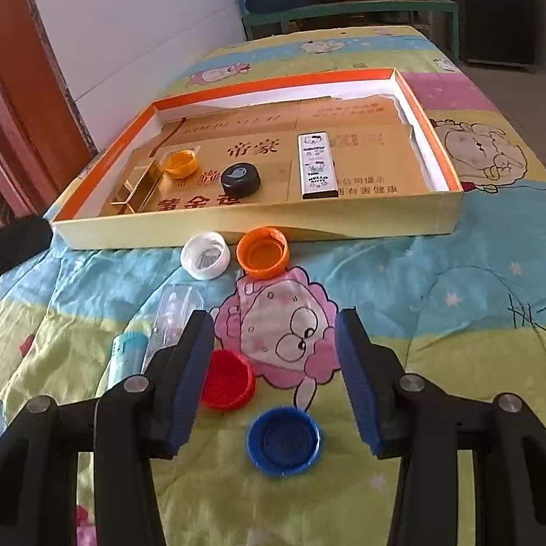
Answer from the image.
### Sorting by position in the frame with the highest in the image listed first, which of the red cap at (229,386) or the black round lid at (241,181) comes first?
the black round lid

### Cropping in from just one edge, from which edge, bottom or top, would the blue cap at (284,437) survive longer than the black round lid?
top

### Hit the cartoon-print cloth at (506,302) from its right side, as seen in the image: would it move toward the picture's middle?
yes

